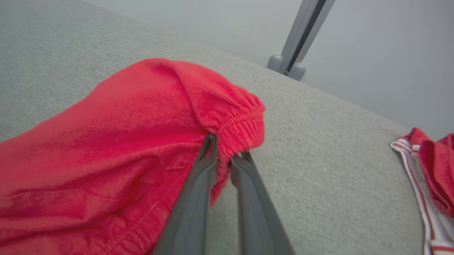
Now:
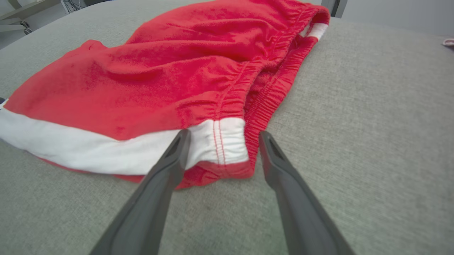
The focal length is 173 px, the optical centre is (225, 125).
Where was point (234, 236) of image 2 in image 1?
out of view
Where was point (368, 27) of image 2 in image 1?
[324, 112]
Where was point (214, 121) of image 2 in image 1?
moved
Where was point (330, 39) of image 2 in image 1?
[280, 137]
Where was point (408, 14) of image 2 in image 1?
[366, 67]
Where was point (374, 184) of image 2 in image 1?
out of view
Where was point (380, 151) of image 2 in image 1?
out of view
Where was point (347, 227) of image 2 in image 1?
out of view
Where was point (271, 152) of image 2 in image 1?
on the gripper
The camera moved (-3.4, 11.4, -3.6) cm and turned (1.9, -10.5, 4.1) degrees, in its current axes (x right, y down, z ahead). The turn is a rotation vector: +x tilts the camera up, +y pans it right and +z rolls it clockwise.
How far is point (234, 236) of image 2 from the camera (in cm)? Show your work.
Same point in image 1: out of view, so can't triangulate
Depth by eye ~ 9.1 cm
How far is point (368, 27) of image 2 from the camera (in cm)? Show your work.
Same point in image 1: (324, 112)
Lens distortion: too large to triangulate
Depth by eye ~ 22.6 cm
